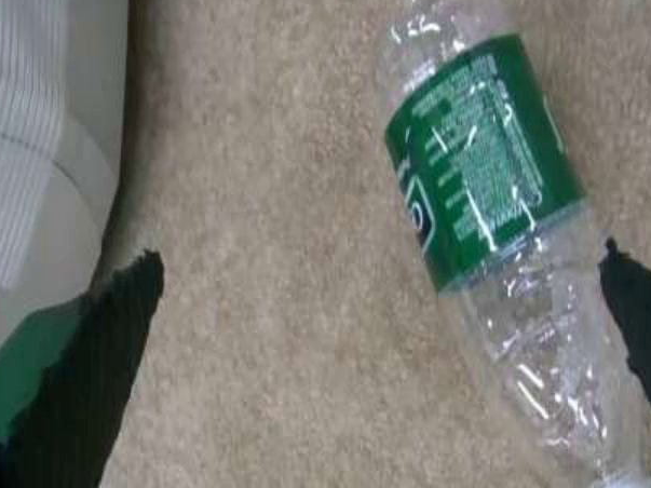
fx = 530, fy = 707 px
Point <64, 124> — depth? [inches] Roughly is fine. In this image, the depth of point <64, 124> is roughly 11 inches.
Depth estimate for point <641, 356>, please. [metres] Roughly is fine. Measured from the camera, point <641, 356> is 0.10 metres away.
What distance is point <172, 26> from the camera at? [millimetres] The estimated depth of point <172, 26> from the camera is 348 millimetres.
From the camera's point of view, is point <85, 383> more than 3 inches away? Yes
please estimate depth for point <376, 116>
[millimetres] The distance from the camera to point <376, 116> is 272 millimetres.
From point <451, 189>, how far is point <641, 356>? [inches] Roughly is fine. Straight-line distance, point <451, 189> to point <641, 356>: 4 inches.
